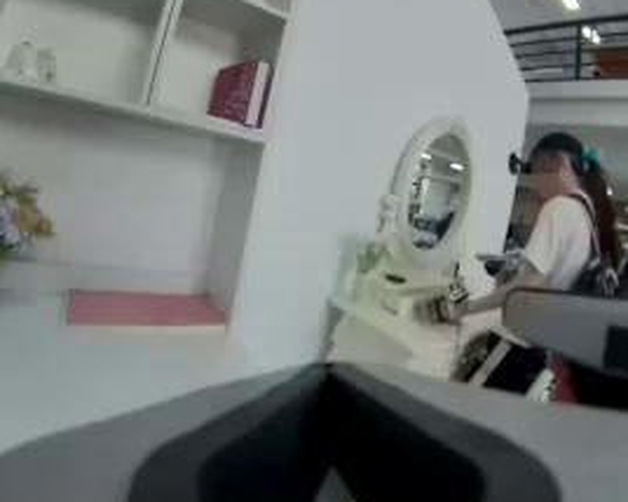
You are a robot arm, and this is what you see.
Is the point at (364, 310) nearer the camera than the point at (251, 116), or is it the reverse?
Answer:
the point at (251, 116)
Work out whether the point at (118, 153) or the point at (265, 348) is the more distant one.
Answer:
the point at (265, 348)
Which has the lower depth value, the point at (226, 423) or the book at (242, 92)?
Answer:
the point at (226, 423)
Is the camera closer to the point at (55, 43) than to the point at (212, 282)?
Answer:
yes
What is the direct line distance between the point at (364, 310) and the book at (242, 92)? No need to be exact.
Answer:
91 cm
